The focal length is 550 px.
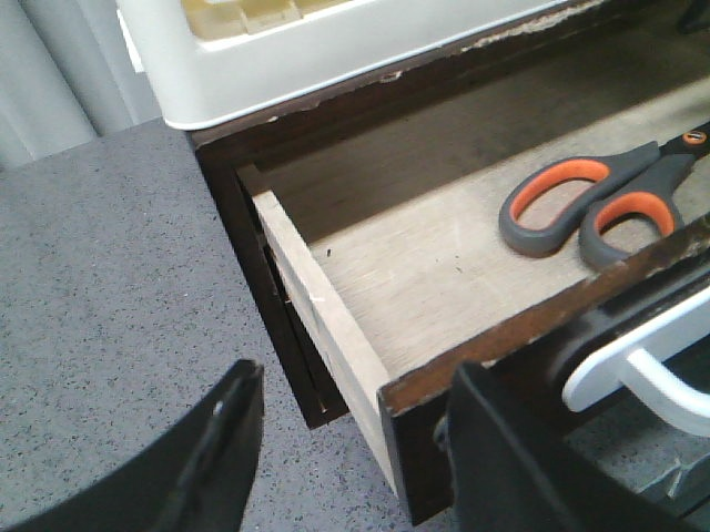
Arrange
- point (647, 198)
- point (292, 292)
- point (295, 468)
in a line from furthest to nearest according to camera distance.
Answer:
point (295, 468), point (647, 198), point (292, 292)

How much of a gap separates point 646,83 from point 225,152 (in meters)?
0.272

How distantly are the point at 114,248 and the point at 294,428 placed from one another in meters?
0.274

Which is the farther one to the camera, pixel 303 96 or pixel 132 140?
pixel 132 140

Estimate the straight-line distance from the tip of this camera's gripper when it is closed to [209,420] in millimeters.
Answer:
39

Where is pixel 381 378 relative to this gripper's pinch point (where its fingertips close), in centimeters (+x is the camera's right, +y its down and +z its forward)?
(0.8, 0.6, 4.4)

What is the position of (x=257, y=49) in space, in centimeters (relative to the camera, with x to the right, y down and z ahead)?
(-3.6, -7.2, 20.4)

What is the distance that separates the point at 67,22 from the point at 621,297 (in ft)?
2.150

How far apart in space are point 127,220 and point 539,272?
427 millimetres

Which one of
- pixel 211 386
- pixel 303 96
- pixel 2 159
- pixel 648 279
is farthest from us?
pixel 2 159

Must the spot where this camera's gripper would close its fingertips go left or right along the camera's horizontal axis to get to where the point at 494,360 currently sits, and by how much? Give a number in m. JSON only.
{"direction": "right", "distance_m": 0.036}

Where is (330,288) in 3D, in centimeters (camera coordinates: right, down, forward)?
(-0.9, 1.6, 19.1)

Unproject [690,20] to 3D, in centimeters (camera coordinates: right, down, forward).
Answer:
(15.8, -10.6, 26.0)

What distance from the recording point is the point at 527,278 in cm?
25.8

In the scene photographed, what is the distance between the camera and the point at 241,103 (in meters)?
0.213

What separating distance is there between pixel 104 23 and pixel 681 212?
0.607 metres

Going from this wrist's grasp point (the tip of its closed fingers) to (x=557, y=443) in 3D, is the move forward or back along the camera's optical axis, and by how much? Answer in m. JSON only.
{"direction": "back", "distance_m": 0.034}

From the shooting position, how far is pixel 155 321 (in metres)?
0.437

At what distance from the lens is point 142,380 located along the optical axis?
0.396 m

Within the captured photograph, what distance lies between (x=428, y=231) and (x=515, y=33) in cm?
9.9

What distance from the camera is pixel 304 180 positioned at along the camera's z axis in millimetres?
298

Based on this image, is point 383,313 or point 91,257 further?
point 91,257

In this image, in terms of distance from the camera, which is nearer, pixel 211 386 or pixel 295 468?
pixel 295 468

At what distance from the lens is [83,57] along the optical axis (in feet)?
2.087

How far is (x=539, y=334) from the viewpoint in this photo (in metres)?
0.144

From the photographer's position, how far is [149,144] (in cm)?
65.1

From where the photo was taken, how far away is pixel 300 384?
31.2cm
